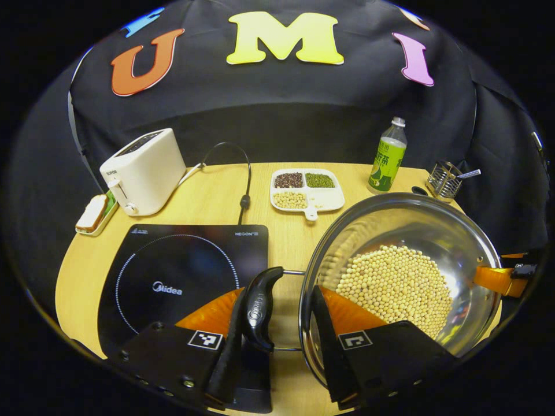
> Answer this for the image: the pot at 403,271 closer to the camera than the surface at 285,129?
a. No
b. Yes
b. Yes
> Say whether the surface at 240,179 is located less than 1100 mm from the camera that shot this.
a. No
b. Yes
b. Yes
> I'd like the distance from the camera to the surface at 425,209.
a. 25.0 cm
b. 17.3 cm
b. 17.3 cm
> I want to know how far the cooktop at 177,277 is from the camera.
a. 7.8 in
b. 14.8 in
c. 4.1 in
a. 7.8 in
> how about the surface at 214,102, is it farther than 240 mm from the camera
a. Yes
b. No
a. Yes
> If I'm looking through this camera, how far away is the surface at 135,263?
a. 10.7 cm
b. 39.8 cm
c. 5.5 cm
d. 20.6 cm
d. 20.6 cm
